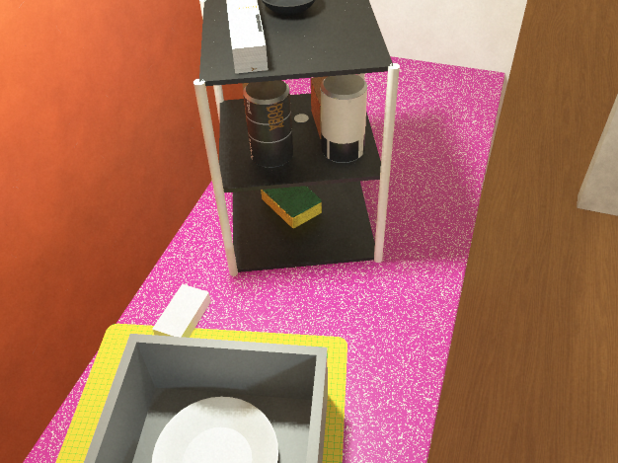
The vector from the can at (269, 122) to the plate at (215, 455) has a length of 45.3 cm.
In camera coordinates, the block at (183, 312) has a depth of 92.9 cm.
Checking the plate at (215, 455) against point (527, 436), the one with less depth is the plate at (215, 455).
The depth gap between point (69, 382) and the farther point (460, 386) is 53.2 cm.
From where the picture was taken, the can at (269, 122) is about 84.1 cm away.
